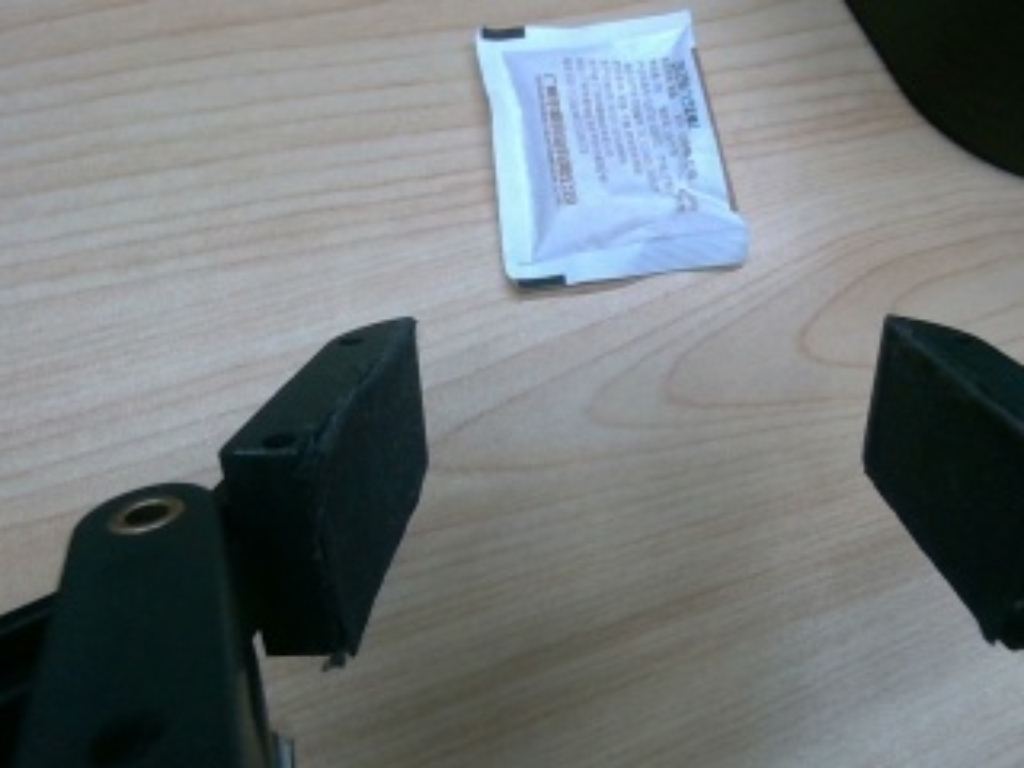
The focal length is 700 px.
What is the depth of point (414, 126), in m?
0.150
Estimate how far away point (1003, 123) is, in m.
0.155
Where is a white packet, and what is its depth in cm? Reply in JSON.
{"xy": [612, 184], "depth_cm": 14.3}
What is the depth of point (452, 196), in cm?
14.3
